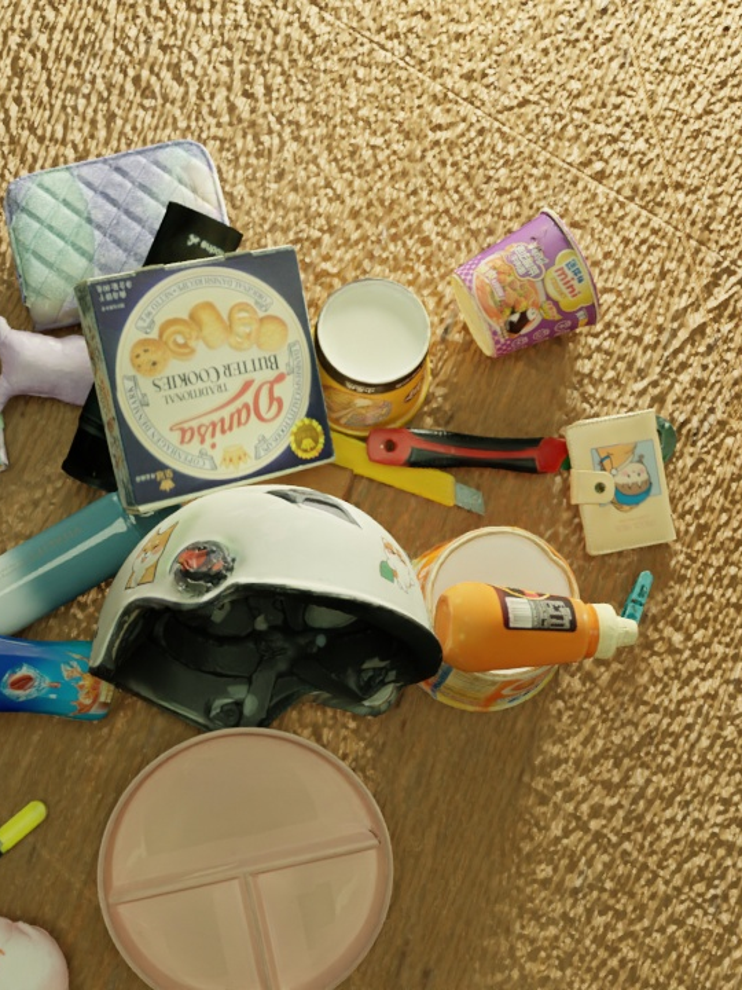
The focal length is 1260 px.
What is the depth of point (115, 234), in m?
1.079
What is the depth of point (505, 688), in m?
0.963
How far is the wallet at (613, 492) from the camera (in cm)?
107.7
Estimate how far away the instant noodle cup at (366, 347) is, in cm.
106.9
